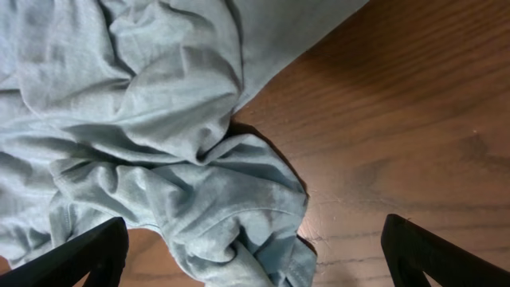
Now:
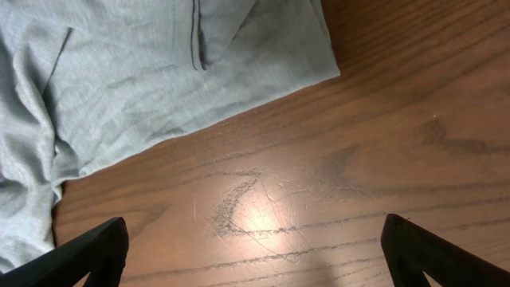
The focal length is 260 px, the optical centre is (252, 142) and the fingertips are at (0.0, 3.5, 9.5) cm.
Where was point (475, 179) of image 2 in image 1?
out of view
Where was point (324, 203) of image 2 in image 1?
[353, 215]
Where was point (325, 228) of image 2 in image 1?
[352, 240]
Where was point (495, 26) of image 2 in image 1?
out of view
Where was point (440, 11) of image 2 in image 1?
[485, 23]
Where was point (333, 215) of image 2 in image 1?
[361, 228]
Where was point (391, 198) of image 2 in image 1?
[424, 214]
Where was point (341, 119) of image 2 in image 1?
[374, 132]
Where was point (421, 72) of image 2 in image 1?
[461, 85]
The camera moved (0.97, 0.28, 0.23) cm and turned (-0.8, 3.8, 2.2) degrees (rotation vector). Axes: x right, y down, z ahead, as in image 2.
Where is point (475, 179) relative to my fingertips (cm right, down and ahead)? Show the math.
Same point in image 1: out of view, so can't triangulate
Estimated depth ≈ 17.6 cm
Right of the camera ≈ 15.3 cm
Down from the camera ≈ 2.6 cm
Offset = (right, down, depth) - fingertips = (15.3, 2.6, 17.6) - (0.0, 3.5, 9.5) = (15.3, -0.9, 8.1) cm
Between the fingers? no
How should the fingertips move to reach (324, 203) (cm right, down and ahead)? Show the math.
Same point in image 1: (353, 215)
Lens distortion: small
Corrected for the turn = (353, 215) rotated by (0.8, -3.8, -2.2) degrees = (336, 206)
Shift in x = 336 - 324 = 12 px
Pixels from centre = 336 - 252 = 84 px
Depth = (focal length · move right - pixels from centre · move ahead) / shift = (260 · 0.97 - 84 · 0.23) / 12 = (252.2 - 19.32) / 12 = 232.88 / 12 = 19.4 cm
Right of the camera = (x - centre x) · depth / focal length = (324 - 252) · 19.4 / 260 = 5.4 cm
Down from the camera = (y - centre y) · depth / focal length = (203 - 142) · 19.4 / 260 = 4.6 cm
Offset = (right, down, depth) - fingertips = (5.4, 4.6, 19.4) - (0.0, 3.5, 9.5) = (5.4, 1.1, 9.9) cm
Between the fingers? no
